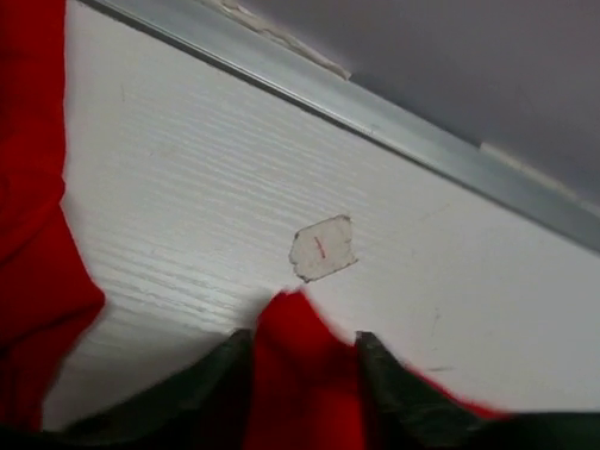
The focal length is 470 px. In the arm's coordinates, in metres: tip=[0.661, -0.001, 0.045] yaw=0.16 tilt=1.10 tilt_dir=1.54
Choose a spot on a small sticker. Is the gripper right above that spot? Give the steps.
Small sticker: pixel (323, 248)
Where the gripper would land: (287, 344)
Gap right in the picture ≈ 0.016 m
Gap up in the picture ≈ 0.039 m
Picture right, in the arm's axes = (cos(yaw), sin(yaw)) = (cos(0.16), sin(0.16)) = (0.987, 0.159)
Picture up, in the arm's axes = (-sin(yaw), cos(yaw)) = (-0.159, 0.987)
Move = gap right × picture right + gap up × picture up = 0.016 × (0.987, 0.159) + 0.039 × (-0.159, 0.987) = (0.010, 0.041) m
Goal = tip + move = (0.661, -0.001) + (0.010, 0.041) = (0.671, 0.040) m
Length of the move = √(0.010² + 0.041²) = 0.042 m
Lined up (within 0.02 m)? 0.042 ≥ 0.02, so no
